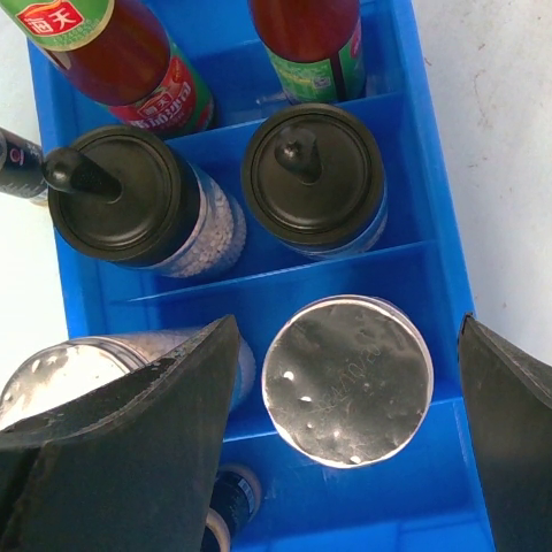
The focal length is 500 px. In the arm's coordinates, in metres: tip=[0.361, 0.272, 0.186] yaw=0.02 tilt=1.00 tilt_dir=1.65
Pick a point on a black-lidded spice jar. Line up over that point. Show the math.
Black-lidded spice jar: at (312, 166)
Where the gripper would land: (350, 331)
Error right in the picture ≈ -0.016 m
Error up in the picture ≈ 0.061 m
Picture right, in the arm's axes = (cos(yaw), sin(yaw)) = (cos(0.02), sin(0.02)) = (1.000, 0.020)
Picture up, in the arm's axes = (-sin(yaw), cos(yaw)) = (-0.020, 1.000)
Move = error right × picture right + error up × picture up = -0.016 × (1.000, 0.020) + 0.061 × (-0.020, 1.000) = (-0.017, 0.061) m
Target = tip + move = (0.361, 0.272) + (-0.017, 0.061) = (0.344, 0.333) m
Distance to move = √((-0.017)² + 0.061²) = 0.063 m
Lined up before the move (within 0.02 m)? 0.063 ≥ 0.02, so no
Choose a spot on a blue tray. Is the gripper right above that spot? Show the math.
Blue tray: at (403, 505)
Where the gripper would land: (350, 331)
Error right in the picture ≈ 0.020 m
Error up in the picture ≈ -0.109 m
Picture right, in the arm's axes = (cos(yaw), sin(yaw)) = (cos(0.02), sin(0.02)) = (1.000, 0.020)
Picture up, in the arm's axes = (-sin(yaw), cos(yaw)) = (-0.020, 1.000)
Move = error right × picture right + error up × picture up = 0.020 × (1.000, 0.020) + (-0.109) × (-0.020, 1.000) = (0.022, -0.109) m
Target = tip + move = (0.361, 0.272) + (0.022, -0.109) = (0.383, 0.163) m
Distance to move = √(0.022² + (-0.109)²) = 0.111 m
Lined up (within 0.02 m)? 0.111 ≥ 0.02, so no
